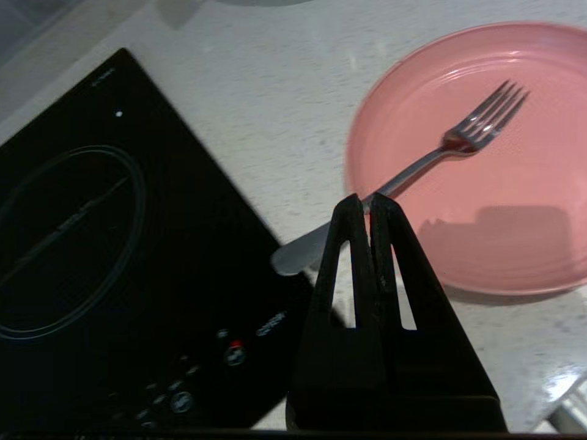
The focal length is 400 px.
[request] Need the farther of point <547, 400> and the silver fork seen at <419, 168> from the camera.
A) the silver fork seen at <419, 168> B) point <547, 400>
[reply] A)
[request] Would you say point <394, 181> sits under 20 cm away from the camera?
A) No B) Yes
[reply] A)
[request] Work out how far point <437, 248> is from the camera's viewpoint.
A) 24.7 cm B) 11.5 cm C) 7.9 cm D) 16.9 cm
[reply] A)
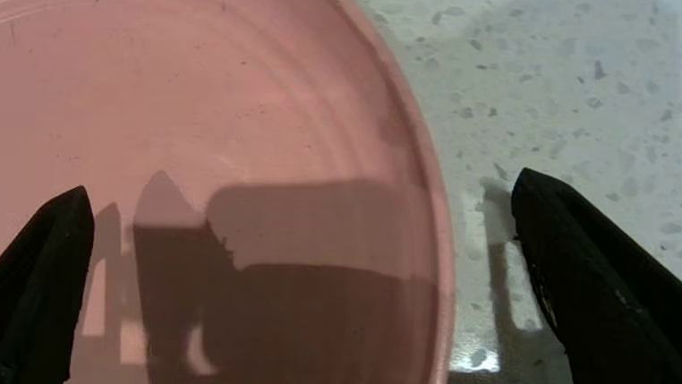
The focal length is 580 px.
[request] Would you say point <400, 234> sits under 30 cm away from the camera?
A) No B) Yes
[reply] B)
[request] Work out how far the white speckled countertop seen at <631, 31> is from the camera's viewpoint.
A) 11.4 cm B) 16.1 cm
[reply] B)
